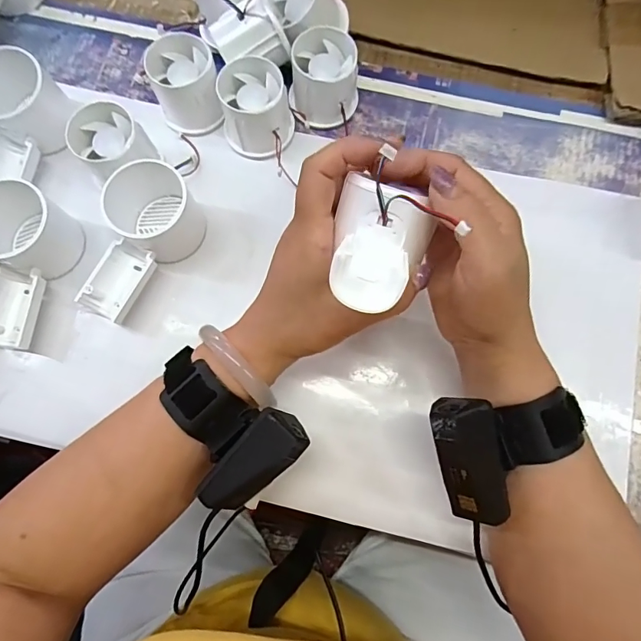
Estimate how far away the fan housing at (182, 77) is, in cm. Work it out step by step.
Opposite edges: (167, 33), (207, 133)
Actual size: about 8.7 cm
Size in pixels = sqrt((207 - 167)^2 + (133 - 33)^2) = 108 px
Focal length: about 440 px
Distance from the camera = focal length * actual size / size in pixels = 440 * 8.7 / 108 = 35.4 cm
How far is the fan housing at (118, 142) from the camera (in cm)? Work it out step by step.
Opposite edges: (100, 100), (156, 159)
Actual size: about 6.4 cm
Size in pixels = sqrt((156 - 100)^2 + (159 - 100)^2) = 81 px
Distance from the camera = focal length * actual size / size in pixels = 440 * 6.4 / 81 = 34.8 cm
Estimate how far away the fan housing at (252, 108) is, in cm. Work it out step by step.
Opposite edges: (241, 58), (267, 158)
Actual size: about 8.3 cm
Size in pixels = sqrt((267 - 241)^2 + (158 - 58)^2) = 103 px
Distance from the camera = focal length * actual size / size in pixels = 440 * 8.3 / 103 = 35.5 cm
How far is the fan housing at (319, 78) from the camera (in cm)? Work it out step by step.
Opposite edges: (324, 26), (323, 129)
Actual size: about 8.4 cm
Size in pixels = sqrt((324 - 323)^2 + (129 - 26)^2) = 103 px
Distance from the camera = focal length * actual size / size in pixels = 440 * 8.4 / 103 = 35.9 cm
